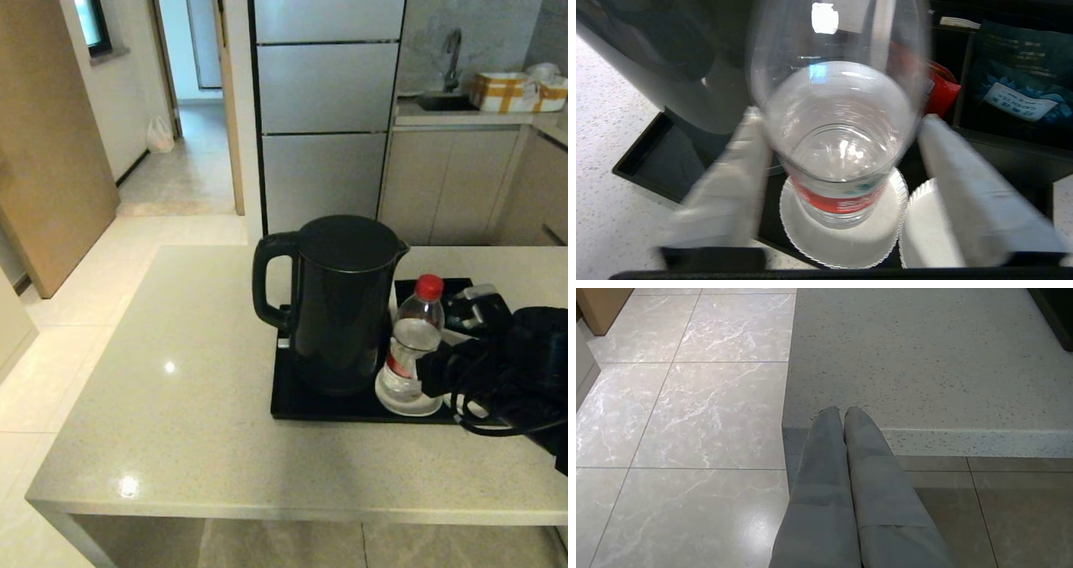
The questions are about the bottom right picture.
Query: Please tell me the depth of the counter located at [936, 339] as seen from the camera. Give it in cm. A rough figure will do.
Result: roughly 47 centimeters
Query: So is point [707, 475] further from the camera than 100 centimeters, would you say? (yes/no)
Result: yes
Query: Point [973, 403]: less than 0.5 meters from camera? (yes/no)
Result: yes
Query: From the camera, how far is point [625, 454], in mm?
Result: roughly 1420 millimeters
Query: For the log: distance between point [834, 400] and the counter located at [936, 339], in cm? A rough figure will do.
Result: roughly 16 centimeters
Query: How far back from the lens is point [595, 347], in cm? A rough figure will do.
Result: roughly 186 centimeters
